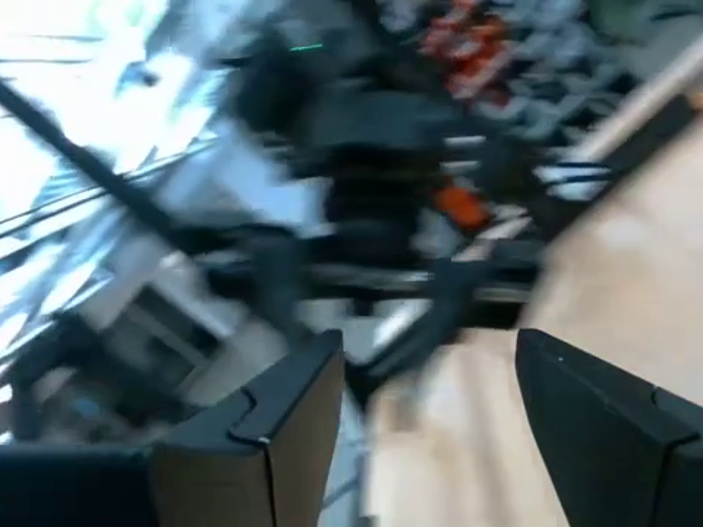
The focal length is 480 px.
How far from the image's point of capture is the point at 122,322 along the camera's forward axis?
5.104 m

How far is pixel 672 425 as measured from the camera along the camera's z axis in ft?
0.194

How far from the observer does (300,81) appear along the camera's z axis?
10.61 inches

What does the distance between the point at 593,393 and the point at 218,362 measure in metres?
5.540

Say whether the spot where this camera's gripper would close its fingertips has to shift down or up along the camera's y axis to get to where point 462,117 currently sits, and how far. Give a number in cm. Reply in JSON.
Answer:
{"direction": "up", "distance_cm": 19.0}

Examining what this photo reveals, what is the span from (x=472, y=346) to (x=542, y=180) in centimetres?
22.3

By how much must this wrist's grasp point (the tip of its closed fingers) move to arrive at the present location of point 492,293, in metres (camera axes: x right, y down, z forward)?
(0.052, -0.004, 0.123)

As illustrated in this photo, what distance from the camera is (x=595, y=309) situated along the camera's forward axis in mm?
439

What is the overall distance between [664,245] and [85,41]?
4.114 m

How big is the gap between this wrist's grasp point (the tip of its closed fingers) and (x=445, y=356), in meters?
0.528

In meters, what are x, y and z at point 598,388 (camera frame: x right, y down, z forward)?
(0.039, 0.020, 0.071)

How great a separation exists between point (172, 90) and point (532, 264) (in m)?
4.559

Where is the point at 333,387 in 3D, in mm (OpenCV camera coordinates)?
(-3, 24, 91)

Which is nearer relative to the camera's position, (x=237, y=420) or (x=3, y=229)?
(x=237, y=420)

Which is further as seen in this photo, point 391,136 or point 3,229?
point 3,229

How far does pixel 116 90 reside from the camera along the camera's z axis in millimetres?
3858

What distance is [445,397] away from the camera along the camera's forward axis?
0.545m

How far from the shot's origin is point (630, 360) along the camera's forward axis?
14.35 inches

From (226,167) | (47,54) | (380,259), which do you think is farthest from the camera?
(226,167)

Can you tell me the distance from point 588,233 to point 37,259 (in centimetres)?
492.2

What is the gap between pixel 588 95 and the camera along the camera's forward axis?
195.7 cm

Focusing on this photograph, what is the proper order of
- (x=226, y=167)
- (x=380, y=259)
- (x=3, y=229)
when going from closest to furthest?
1. (x=380, y=259)
2. (x=3, y=229)
3. (x=226, y=167)

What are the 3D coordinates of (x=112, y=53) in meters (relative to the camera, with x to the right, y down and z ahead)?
(-1.810, -1.594, 3.698)

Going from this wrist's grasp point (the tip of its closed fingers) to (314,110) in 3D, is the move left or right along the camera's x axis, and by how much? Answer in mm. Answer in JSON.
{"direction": "left", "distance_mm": 39}

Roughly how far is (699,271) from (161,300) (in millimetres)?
5381

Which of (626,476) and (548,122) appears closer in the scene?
(626,476)

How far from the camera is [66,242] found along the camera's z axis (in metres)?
4.514
